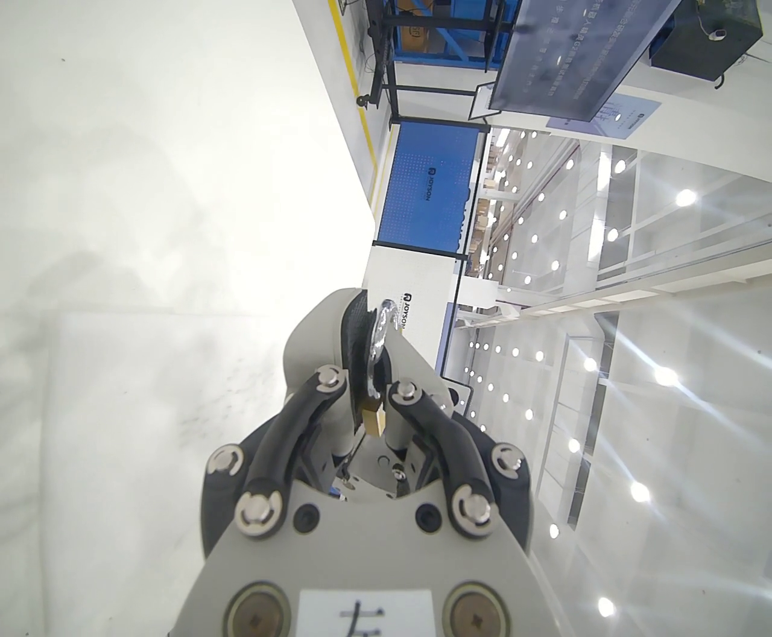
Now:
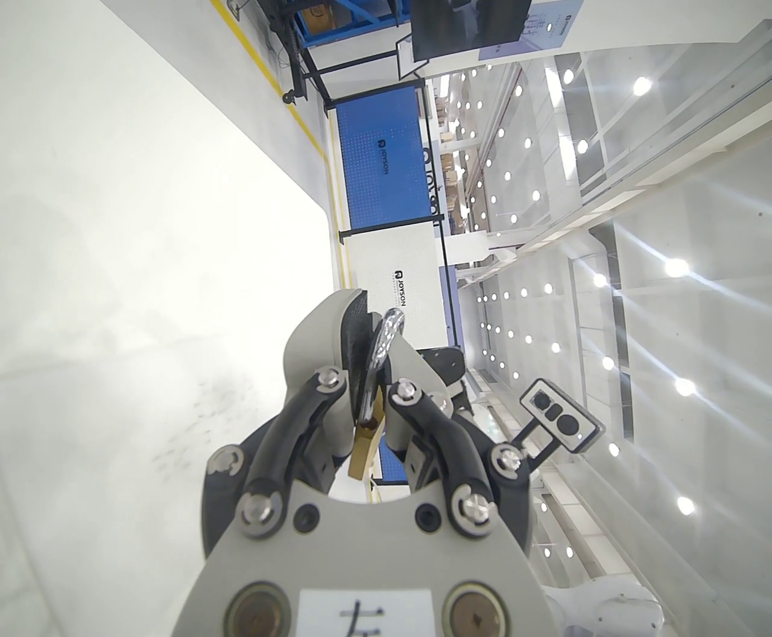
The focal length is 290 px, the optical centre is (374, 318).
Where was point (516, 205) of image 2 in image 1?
[534, 268]
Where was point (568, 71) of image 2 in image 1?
[621, 162]
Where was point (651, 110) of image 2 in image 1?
[686, 222]
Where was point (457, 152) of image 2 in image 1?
[495, 201]
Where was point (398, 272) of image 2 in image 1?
[407, 295]
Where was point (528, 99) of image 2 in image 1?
[576, 174]
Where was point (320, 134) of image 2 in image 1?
[378, 143]
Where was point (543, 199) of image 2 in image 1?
[560, 271]
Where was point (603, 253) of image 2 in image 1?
[601, 339]
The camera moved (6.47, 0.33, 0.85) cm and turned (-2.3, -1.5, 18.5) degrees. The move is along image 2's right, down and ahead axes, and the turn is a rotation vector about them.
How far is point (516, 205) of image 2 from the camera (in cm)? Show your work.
In image 1: (534, 268)
Lens distortion: small
Without the rotation = (534, 268) rotated by (2.3, 1.5, -18.5) degrees = (519, 204)
Disparity in x = 519 - 516 = 3 px, too small to triangulate
Depth ≈ 607.8 cm
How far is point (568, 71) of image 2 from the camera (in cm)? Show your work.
In image 1: (621, 162)
Lens distortion: too large to triangulate
Depth ≈ 450.5 cm
